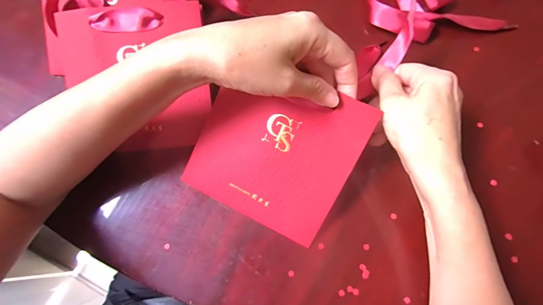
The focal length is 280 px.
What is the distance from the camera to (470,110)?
0.291 m

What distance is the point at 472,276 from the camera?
7.80 inches

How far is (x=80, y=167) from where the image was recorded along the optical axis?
232 millimetres

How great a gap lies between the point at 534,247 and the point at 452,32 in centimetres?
23.3

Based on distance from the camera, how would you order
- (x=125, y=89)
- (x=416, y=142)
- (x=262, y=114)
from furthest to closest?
1. (x=262, y=114)
2. (x=416, y=142)
3. (x=125, y=89)

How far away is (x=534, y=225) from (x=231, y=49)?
0.316m

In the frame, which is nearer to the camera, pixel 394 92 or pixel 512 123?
pixel 394 92

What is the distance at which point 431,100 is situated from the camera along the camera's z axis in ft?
0.682

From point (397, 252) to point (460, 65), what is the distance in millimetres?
217

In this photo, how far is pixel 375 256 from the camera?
0.260m

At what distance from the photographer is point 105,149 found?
23.0cm

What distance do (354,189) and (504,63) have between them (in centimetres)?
22.2

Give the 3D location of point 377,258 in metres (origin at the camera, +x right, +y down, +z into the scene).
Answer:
(0.099, 0.100, 0.259)

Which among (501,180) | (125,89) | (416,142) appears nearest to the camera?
(125,89)

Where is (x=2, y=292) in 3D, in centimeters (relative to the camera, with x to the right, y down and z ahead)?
(-75.4, 39.4, 77.7)

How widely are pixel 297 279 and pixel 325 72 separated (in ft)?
0.606

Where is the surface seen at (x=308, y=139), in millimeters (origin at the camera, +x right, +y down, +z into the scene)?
(32, -12, 242)

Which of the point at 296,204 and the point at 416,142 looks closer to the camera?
the point at 416,142

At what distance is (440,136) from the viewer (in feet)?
0.655

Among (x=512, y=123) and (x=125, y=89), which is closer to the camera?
(x=125, y=89)

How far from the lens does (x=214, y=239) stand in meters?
0.265

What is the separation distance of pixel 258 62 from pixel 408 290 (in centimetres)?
23.8

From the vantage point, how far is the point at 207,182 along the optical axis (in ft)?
0.881
